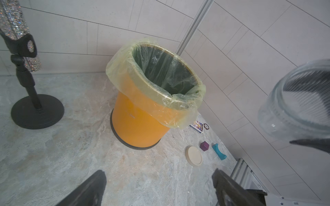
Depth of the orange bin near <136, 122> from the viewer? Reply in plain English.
Maybe 32.7 centimetres.
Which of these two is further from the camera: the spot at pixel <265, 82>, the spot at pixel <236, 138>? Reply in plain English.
Looks like the spot at pixel <236, 138>.
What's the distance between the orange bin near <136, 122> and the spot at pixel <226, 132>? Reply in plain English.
Approximately 61.8 centimetres.
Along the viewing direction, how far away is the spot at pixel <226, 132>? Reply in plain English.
Estimated at 71.1 centimetres.
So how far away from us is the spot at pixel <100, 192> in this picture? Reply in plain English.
The spot at pixel <100, 192> sits about 8.6 centimetres away.
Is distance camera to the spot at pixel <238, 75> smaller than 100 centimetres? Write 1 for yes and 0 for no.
1
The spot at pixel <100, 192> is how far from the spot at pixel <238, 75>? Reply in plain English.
The distance is about 72.1 centimetres.
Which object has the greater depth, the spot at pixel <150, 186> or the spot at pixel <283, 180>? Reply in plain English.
The spot at pixel <283, 180>, I'd say.
